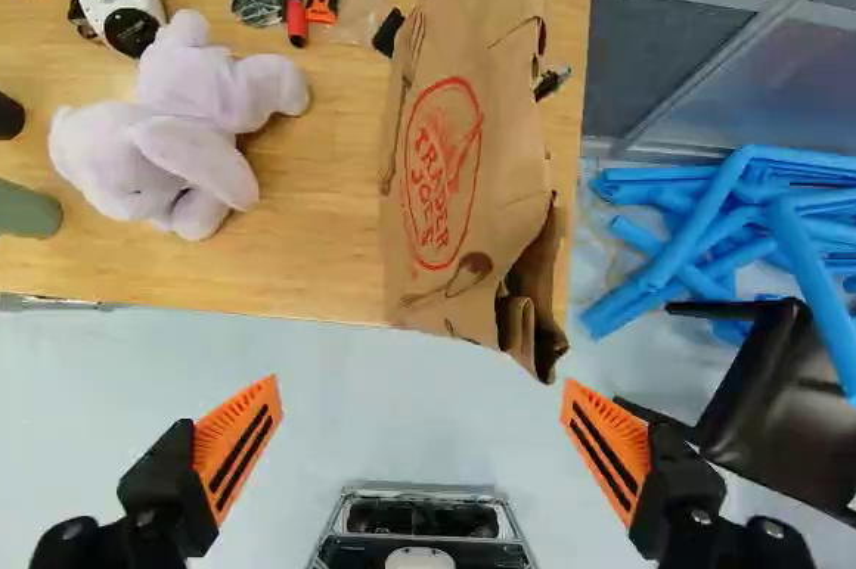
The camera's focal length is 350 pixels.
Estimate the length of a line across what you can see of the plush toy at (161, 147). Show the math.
Physical span ≈ 24.2 cm
Edges: (122, 220), (215, 47)
Span in pixels = √((215 − 122)² + (220 − 47)²) = 196 px
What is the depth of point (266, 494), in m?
1.216
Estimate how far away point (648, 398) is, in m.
1.252
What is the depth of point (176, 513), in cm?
10.5
